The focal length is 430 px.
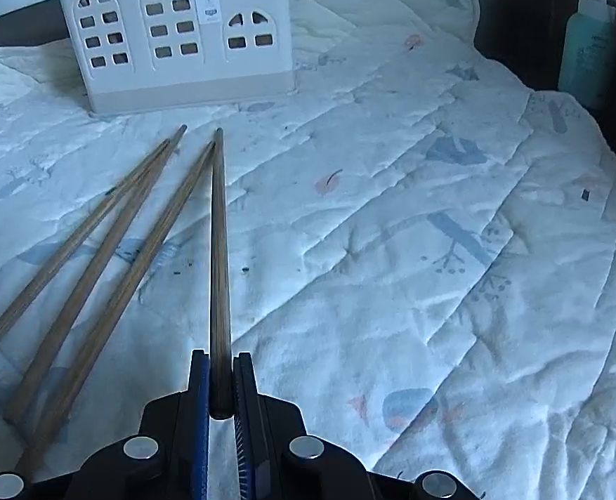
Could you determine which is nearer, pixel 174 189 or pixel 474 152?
pixel 174 189

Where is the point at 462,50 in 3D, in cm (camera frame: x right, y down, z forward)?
(19.9, -23.8, 46.5)

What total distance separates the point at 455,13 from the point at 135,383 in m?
0.517

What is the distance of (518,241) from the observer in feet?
0.689

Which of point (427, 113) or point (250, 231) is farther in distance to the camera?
point (427, 113)

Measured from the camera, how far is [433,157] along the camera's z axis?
271 mm

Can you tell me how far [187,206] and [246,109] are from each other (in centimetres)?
13.4

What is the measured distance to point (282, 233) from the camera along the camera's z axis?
21.7cm

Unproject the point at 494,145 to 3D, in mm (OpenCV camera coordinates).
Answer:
(136, -73, 283)

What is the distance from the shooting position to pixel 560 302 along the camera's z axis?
0.179 m

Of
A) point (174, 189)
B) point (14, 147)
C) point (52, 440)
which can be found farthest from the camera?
point (14, 147)

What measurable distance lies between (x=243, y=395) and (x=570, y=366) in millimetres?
140

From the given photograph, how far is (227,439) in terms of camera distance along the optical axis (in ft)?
0.446

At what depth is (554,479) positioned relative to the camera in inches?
4.67

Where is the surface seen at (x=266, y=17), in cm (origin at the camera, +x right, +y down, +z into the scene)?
(-2.5, -18.6, 31.0)

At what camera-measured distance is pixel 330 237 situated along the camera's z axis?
214 millimetres

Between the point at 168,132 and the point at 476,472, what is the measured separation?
0.296 meters

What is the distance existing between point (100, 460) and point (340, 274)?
142 millimetres

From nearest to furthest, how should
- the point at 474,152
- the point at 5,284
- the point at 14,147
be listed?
the point at 5,284 < the point at 474,152 < the point at 14,147

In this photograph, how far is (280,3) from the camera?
12.02 inches

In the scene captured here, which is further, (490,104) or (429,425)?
(490,104)

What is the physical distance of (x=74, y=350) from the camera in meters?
0.162

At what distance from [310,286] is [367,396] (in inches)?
2.31
